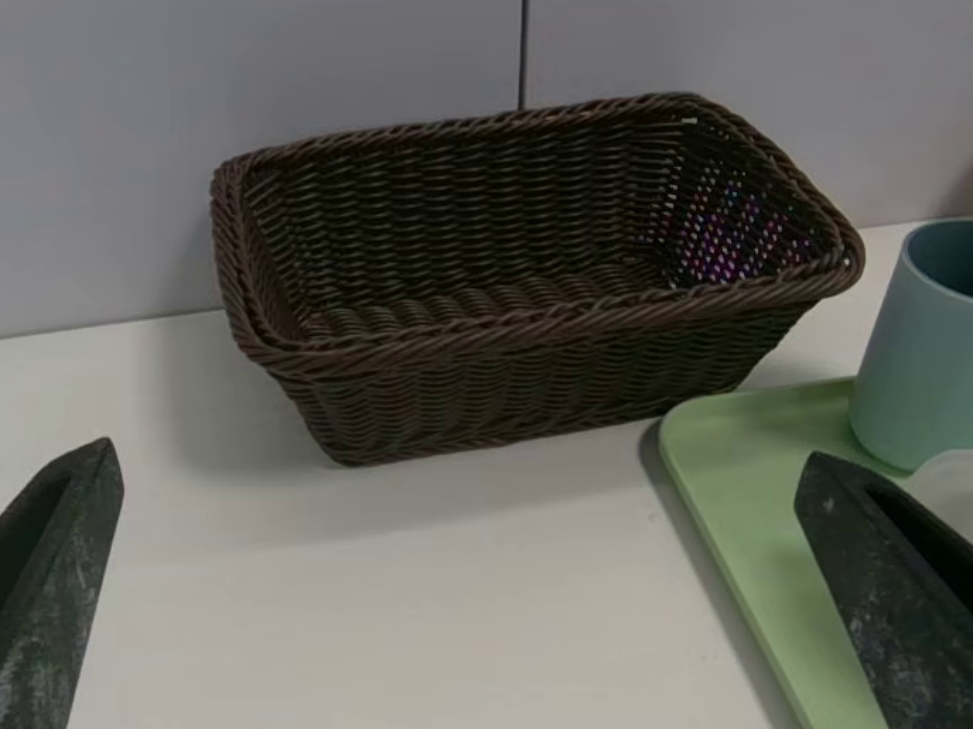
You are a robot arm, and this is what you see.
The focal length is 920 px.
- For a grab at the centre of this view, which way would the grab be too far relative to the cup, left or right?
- Left
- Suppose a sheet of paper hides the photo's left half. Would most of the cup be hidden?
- No
